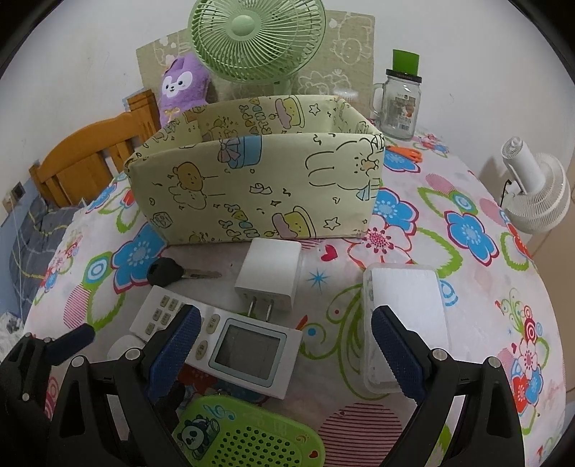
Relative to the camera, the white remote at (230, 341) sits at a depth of 0.125 m.
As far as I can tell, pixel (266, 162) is 0.135 m from the camera.
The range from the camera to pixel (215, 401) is 0.106 m.
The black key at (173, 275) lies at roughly 0.180 m from the camera.
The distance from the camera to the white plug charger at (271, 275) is 0.150 m.
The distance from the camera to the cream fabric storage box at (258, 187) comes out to 0.151 m.
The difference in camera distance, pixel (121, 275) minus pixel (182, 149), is 0.058 m.
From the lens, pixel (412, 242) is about 0.191 m away.
